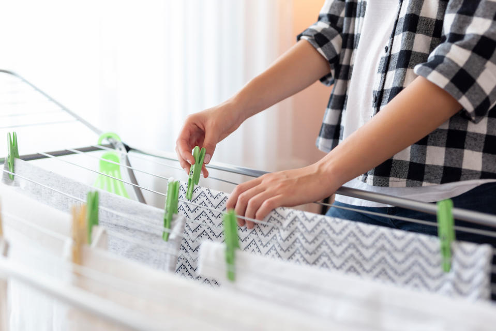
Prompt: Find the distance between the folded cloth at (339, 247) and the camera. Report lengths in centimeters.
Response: 94.2 cm

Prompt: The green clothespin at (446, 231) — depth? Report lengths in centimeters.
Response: 84.2 cm

